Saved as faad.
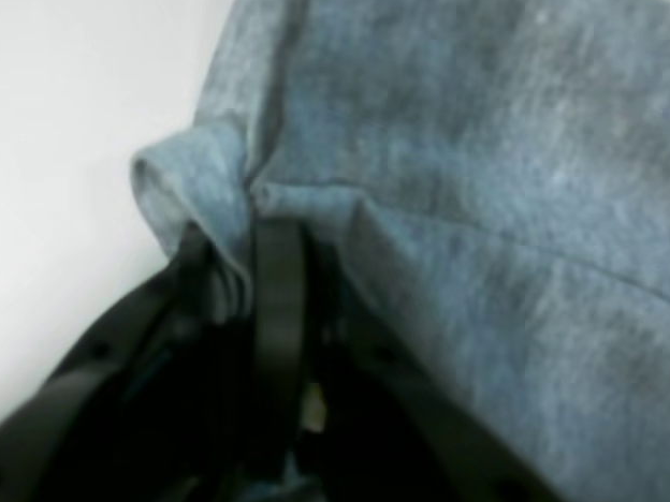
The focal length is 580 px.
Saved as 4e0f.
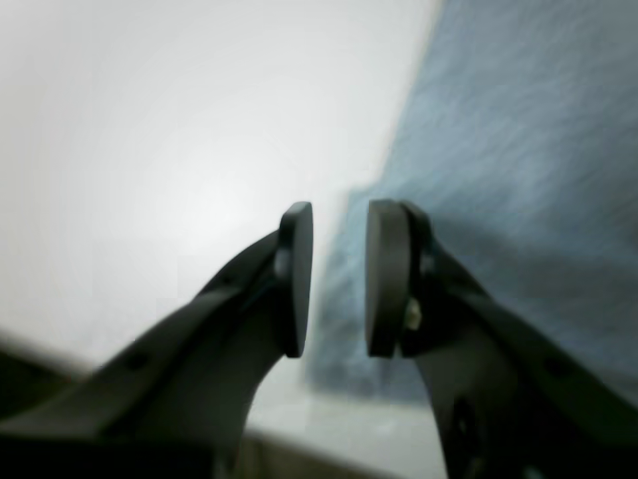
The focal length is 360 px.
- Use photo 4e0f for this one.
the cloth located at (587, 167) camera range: 6.5 inches
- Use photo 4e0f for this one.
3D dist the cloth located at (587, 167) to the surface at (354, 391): 6.6 inches
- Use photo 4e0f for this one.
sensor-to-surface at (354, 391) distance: 7.8 inches
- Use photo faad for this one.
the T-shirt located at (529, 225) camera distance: 5.4 inches
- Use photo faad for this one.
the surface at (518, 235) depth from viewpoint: 5.4 inches
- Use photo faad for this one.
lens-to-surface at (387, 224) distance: 5.1 inches
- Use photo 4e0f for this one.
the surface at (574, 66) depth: 6.5 inches
